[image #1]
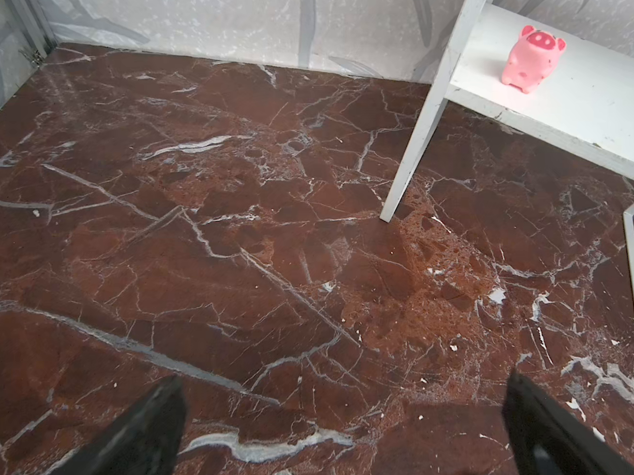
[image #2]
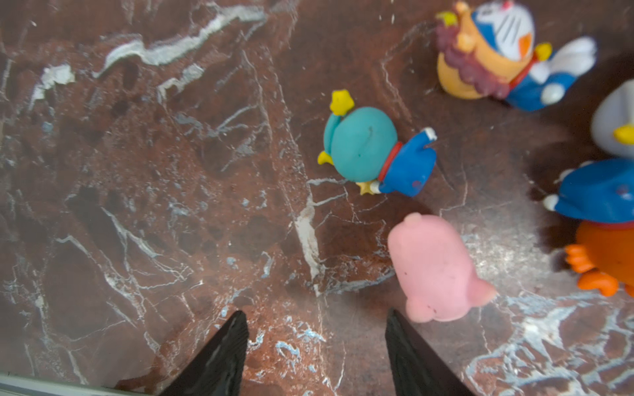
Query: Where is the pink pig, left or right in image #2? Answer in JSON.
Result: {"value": "right"}
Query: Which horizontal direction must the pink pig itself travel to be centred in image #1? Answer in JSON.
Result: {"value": "left"}
